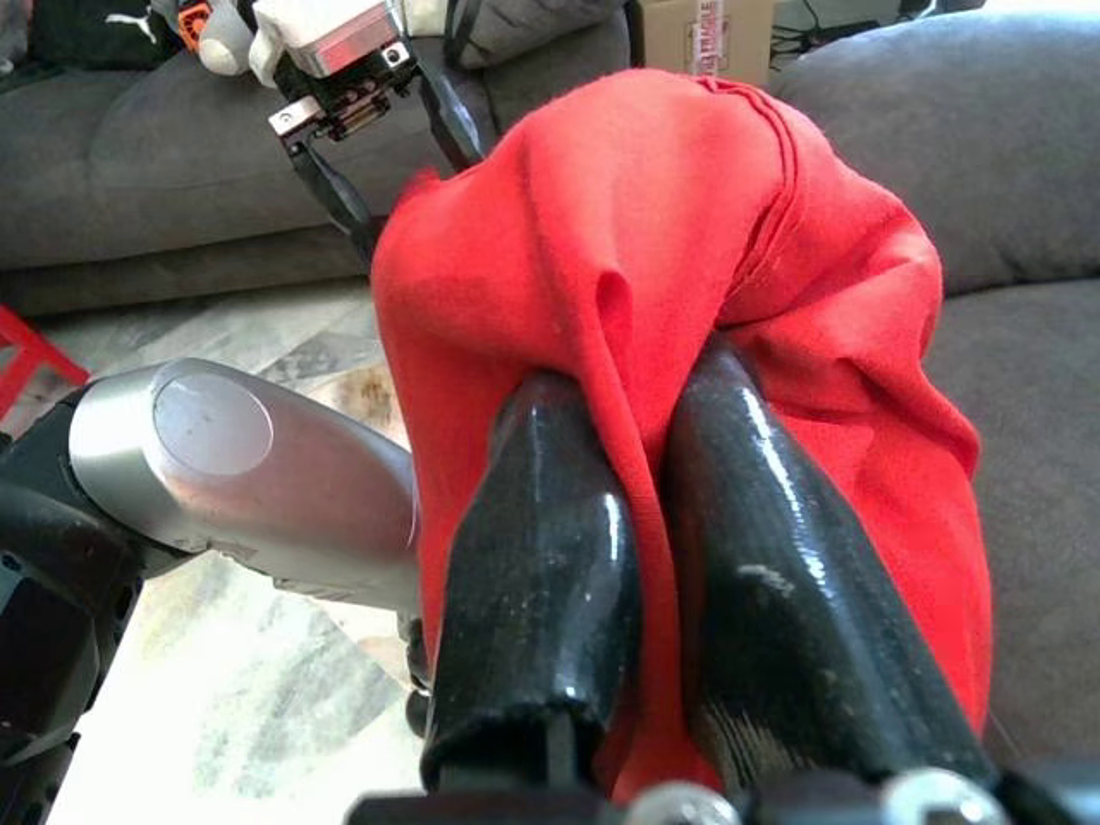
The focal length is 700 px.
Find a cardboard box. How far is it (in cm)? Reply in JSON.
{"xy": [681, 26], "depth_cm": 91.3}
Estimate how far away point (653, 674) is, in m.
0.063
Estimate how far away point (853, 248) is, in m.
0.096
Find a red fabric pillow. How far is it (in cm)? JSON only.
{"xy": [659, 210], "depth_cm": 7.7}
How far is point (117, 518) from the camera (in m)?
0.271
